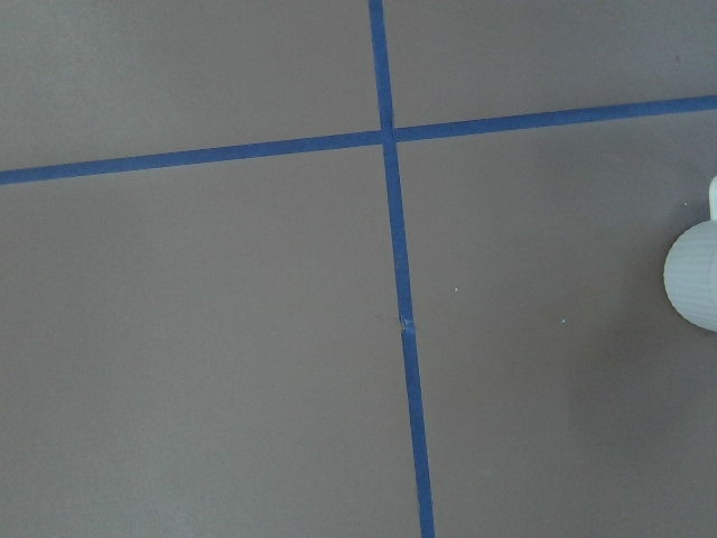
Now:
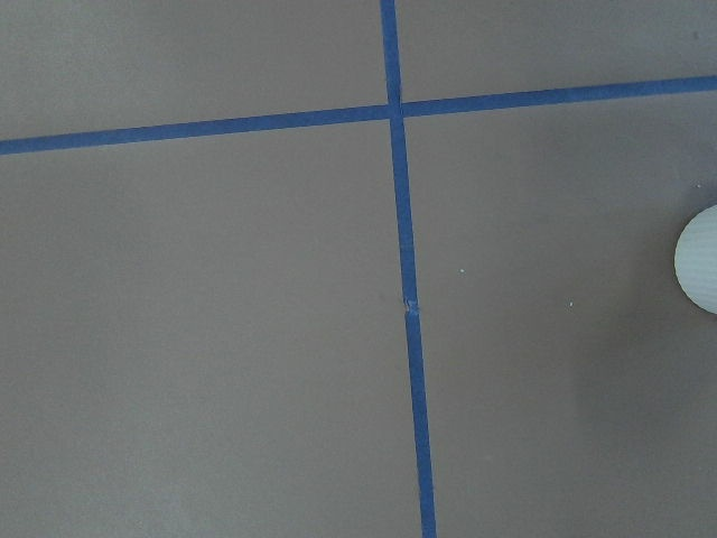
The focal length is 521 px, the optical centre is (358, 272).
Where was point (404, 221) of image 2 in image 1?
[399, 242]
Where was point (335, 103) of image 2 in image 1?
[330, 130]
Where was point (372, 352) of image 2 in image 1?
[370, 370]
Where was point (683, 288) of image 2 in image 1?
[674, 304]
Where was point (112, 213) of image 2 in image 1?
[116, 239]
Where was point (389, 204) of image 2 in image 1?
[384, 226]
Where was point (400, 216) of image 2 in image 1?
[395, 238]
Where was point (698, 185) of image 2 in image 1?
[684, 203]
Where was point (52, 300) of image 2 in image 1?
[58, 324]
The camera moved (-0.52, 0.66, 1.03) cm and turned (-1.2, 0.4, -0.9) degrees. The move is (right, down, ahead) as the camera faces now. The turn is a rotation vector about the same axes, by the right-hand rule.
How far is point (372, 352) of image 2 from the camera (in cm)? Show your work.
Same point in image 1: (370, 370)
Lens distortion: small
Without the rotation = (370, 370) rotated by (1.2, -0.4, 0.9) degrees = (365, 359)
Shift in x = 365 - 372 = -7 px, too small to triangulate
Depth by eye ≈ 36.8 cm
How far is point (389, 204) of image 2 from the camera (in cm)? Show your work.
Same point in image 1: (384, 226)
Lens distortion: small
Without the rotation = (384, 226) rotated by (1.2, -0.4, 0.9) degrees = (381, 215)
Shift in y = 215 - 204 = 11 px
Pixels from centre = 215 - 272 = -57 px
Depth = (focal length × move down - pixels from centre × move ahead) / shift = (521 × 0.66 - (-57) × 1.03) / 11 = (343.86 - (-58.71)) / 11 = 402.57 / 11 = 36.6 cm
